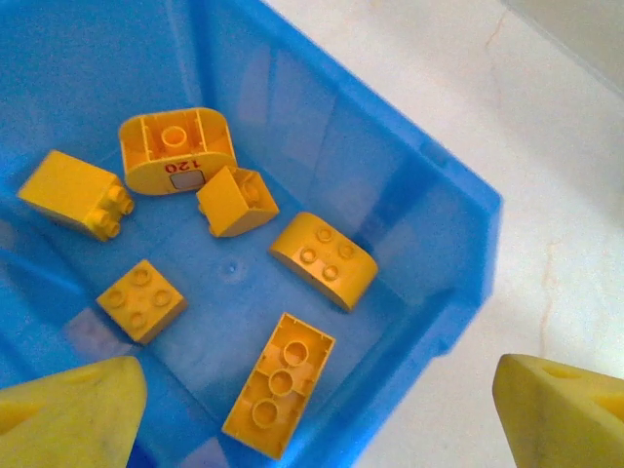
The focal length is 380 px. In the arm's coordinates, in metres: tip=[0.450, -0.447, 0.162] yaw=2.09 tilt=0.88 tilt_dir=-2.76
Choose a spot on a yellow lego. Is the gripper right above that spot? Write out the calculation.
Yellow lego: at (265, 414)
Spot straight below the gripper: (284, 391)
Error right in the image ≈ -0.008 m
Error up in the image ≈ -0.010 m
Image right, in the arm's axes = (cos(yaw), sin(yaw)) = (cos(2.09), sin(2.09)) = (-0.496, 0.868)
Image up, in the arm's axes = (-sin(yaw), cos(yaw)) = (-0.868, -0.496)
Move = error right × image right + error up × image up = -0.008 × (-0.496, 0.868) + (-0.010) × (-0.868, -0.496) = (0.013, -0.002) m
New position = tip + move = (0.450, -0.447) + (0.013, -0.002) = (0.463, -0.449) m
Length of the move = √(0.013² + (-0.002)²) = 0.013 m
Lined up (within 0.02 m)? 0.013 < 0.02, so yes
